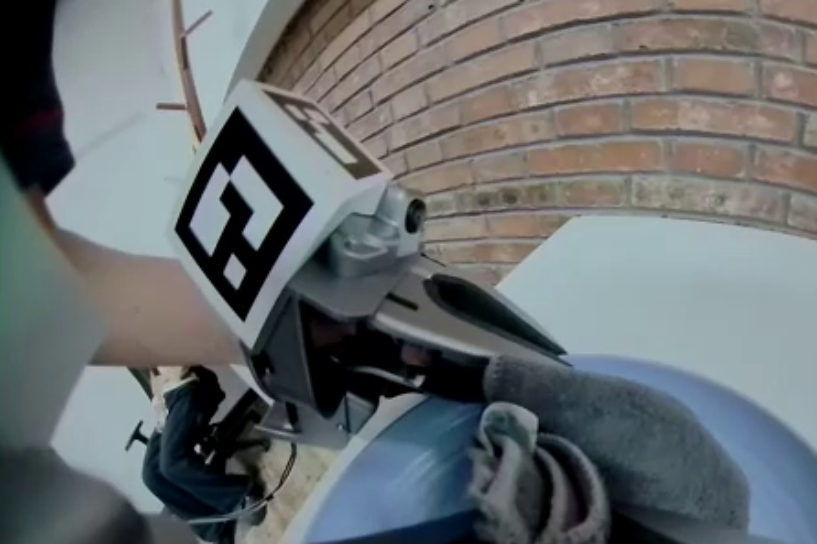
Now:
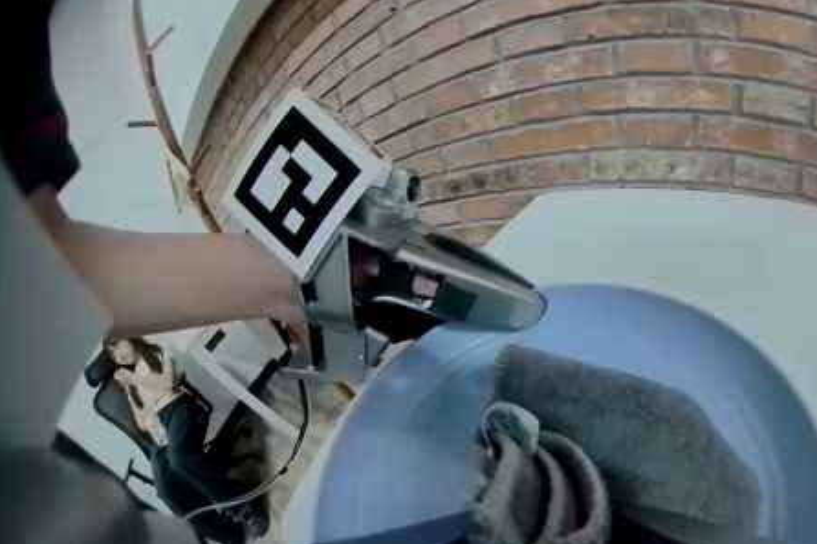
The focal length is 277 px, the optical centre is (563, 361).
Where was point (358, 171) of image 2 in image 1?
[310, 203]
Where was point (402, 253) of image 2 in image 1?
[382, 319]
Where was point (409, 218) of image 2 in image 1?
[408, 254]
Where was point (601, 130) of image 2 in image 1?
[648, 152]
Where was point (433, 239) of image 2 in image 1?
[435, 284]
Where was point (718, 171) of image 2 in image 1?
[772, 207]
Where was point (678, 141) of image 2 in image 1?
[731, 171]
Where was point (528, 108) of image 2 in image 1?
[569, 122]
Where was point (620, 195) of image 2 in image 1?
[662, 225]
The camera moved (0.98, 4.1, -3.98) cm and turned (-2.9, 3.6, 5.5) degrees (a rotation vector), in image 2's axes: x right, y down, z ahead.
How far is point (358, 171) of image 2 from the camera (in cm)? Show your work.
Match in image 1: (310, 203)
Lens distortion: too large to triangulate
Estimated depth ≈ 8.8 cm
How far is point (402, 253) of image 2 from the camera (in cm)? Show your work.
Match in image 1: (382, 319)
Lens distortion: too large to triangulate
Estimated depth ≈ 12.4 cm
